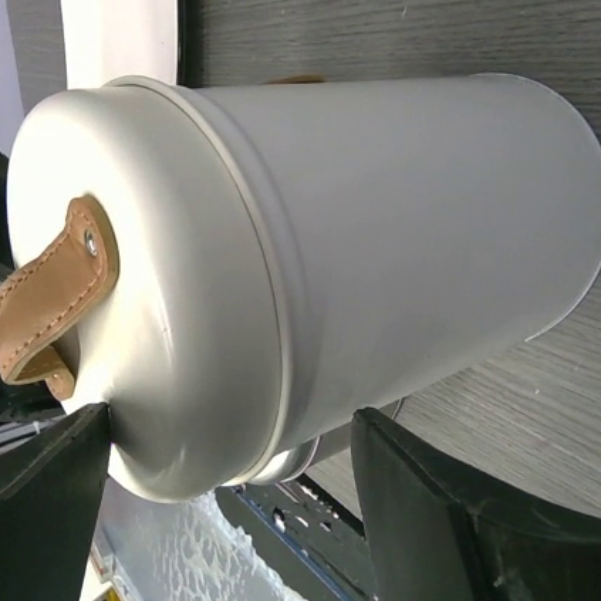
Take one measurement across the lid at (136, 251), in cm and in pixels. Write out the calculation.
True size ~ 9.6 cm
Edge pixels: (83, 91), (215, 486)
Apparent size = sqrt((215 - 83)**2 + (486 - 91)**2) = 416 px
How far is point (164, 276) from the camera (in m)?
0.107
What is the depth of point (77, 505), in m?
0.118
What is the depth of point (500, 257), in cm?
15.1
